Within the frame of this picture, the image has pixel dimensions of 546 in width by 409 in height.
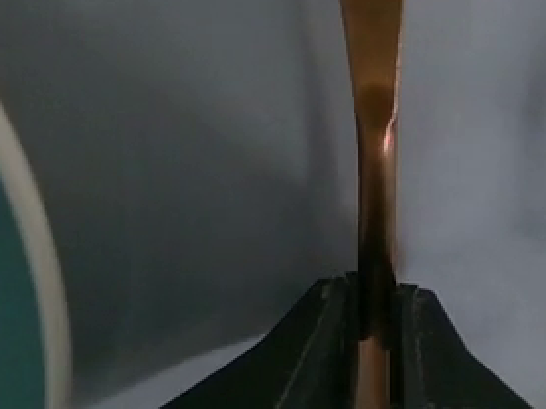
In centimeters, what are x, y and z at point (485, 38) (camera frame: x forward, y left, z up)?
(13.9, -3.9, 3.1)

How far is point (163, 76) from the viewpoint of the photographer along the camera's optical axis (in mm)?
120

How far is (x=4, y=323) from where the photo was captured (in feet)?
0.346

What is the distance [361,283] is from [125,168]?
0.050 metres

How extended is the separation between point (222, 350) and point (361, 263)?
3.0cm

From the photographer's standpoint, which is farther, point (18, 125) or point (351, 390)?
point (351, 390)

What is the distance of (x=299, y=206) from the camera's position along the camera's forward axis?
13.9 cm

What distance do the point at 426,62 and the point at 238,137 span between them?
1.44 inches

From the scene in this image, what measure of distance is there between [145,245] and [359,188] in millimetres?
38

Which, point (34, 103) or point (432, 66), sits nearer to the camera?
point (34, 103)

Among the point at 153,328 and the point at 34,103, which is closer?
the point at 34,103

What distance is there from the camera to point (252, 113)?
0.420 ft

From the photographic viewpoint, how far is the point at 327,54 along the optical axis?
129 mm

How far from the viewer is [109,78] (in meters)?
0.116

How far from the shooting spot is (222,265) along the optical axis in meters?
0.138

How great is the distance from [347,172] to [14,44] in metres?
0.059

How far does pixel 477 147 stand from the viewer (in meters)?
0.150

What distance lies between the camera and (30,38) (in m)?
0.110

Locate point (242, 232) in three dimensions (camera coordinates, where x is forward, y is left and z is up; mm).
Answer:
(137, 5, -5)

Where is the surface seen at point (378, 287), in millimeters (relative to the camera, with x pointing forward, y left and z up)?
(147, -20, -16)

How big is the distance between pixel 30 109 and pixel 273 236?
4.6 cm
